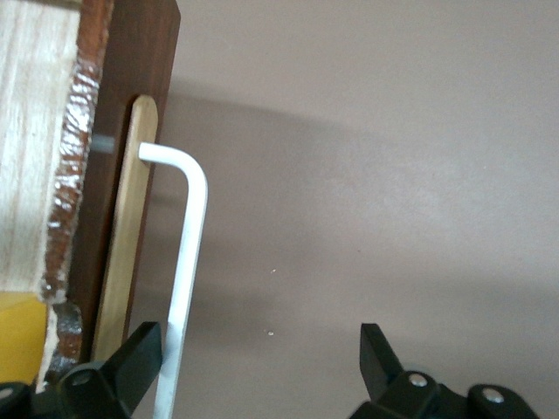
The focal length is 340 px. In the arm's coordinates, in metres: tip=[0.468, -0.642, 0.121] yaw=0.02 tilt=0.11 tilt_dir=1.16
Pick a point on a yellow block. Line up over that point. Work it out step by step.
Yellow block: pixel (22, 313)
Going straight down, the gripper lands at: (263, 286)
Offset right in the image ≈ -0.117 m
Offset up in the image ≈ 0.015 m, after correcting for the viewing angle (in raw pixels, the point is below the landing spot)
Image right, in the arm's axes = (cos(yaw), sin(yaw)) = (cos(0.02), sin(0.02)) = (1.000, 0.020)
Image up, in the arm's axes = (-sin(yaw), cos(yaw)) = (-0.020, 1.000)
Move = offset right × image right + offset up × image up = -0.117 × (1.000, 0.020) + 0.015 × (-0.020, 1.000) = (-0.117, 0.013) m
Goal = tip + move = (0.468, -0.642) + (-0.117, 0.013) = (0.351, -0.629) m
Length of the move = √((-0.117)² + 0.013²) = 0.118 m
Already lined up (within 0.02 m)? 0.118 ≥ 0.02, so no
